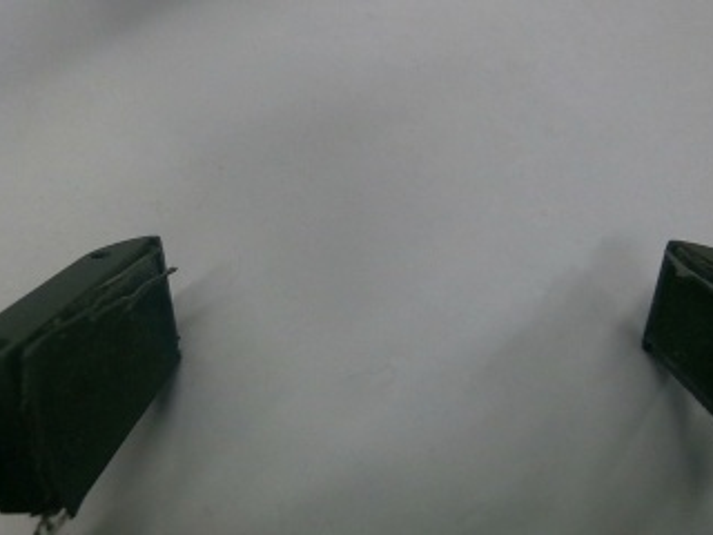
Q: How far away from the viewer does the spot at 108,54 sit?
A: 128mm
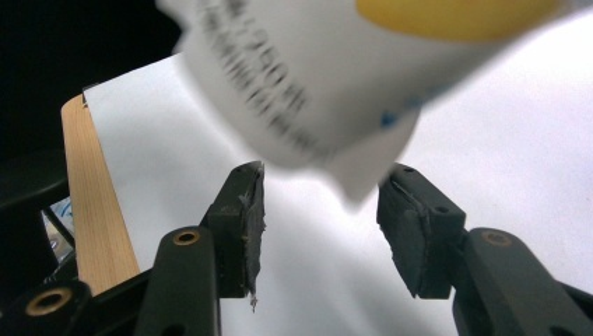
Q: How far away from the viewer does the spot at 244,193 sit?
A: 82mm
